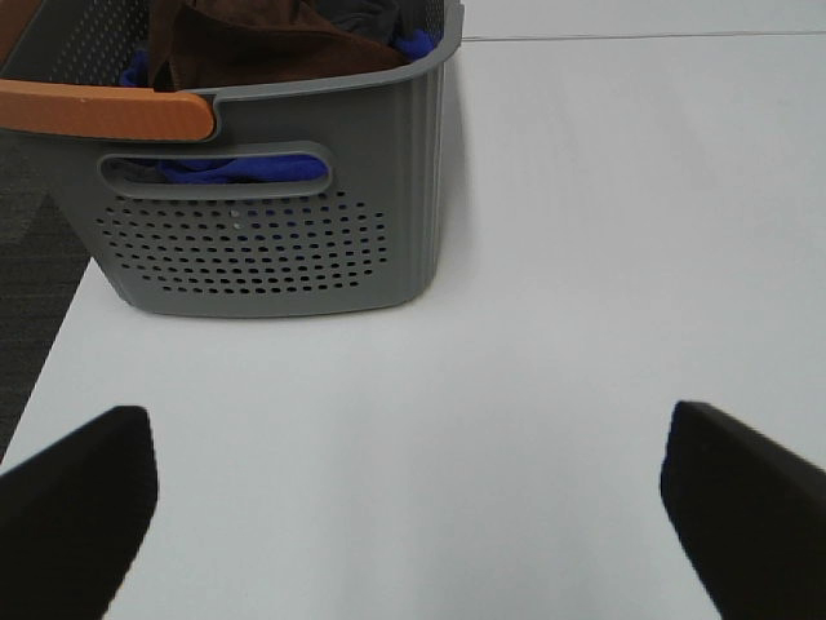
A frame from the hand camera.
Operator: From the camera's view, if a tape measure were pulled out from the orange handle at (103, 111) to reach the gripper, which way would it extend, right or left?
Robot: right
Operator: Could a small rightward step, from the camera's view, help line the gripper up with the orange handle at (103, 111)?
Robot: no
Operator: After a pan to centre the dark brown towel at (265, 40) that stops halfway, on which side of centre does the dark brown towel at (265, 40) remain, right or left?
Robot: left
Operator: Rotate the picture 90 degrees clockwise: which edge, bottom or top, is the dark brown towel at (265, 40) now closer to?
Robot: top
